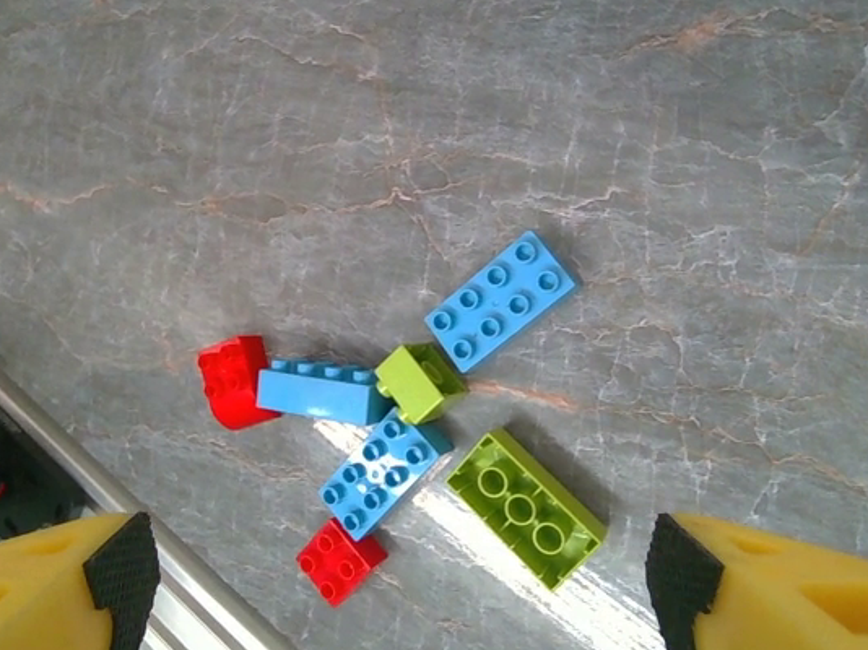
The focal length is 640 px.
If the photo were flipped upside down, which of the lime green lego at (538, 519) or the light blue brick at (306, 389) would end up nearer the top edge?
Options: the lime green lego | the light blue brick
the lime green lego
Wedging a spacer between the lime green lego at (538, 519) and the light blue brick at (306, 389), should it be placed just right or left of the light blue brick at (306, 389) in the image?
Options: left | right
right
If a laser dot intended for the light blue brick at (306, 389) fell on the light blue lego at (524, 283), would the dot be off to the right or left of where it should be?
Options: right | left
right
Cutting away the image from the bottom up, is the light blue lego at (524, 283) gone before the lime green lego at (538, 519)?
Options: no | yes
no
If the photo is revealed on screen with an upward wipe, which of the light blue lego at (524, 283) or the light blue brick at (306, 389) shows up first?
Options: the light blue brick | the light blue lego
the light blue brick
